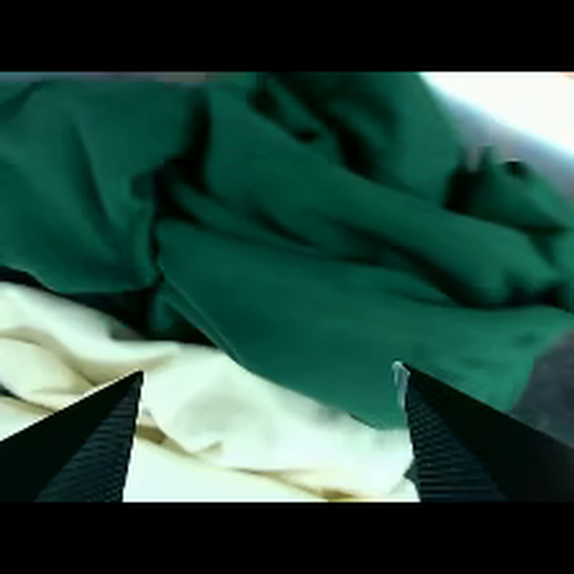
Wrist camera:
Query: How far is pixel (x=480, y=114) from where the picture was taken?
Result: 287 millimetres
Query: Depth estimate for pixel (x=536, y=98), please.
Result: 285 millimetres
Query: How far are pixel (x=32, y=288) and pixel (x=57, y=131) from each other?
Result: 81 millimetres
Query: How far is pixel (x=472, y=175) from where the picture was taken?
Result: 295 millimetres
